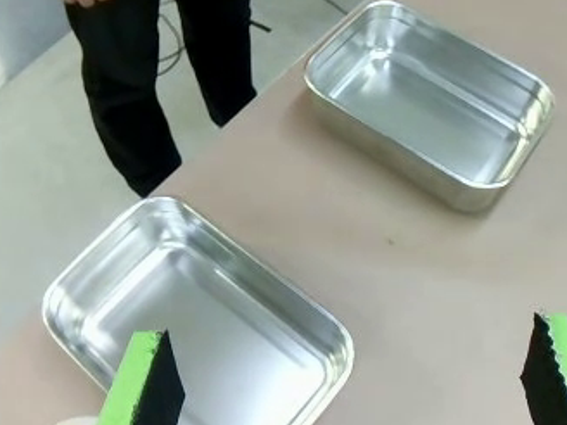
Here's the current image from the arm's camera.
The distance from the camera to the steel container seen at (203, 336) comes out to 43.7 cm.
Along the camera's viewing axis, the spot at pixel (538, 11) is 58.9 cm out.
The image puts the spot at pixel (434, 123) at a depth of 51.9 cm.
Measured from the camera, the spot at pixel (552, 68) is 55.0 cm away.
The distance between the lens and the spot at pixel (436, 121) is 52.1 cm.
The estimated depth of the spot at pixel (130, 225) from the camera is 42.7 cm.
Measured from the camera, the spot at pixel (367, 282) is 45.4 cm away.
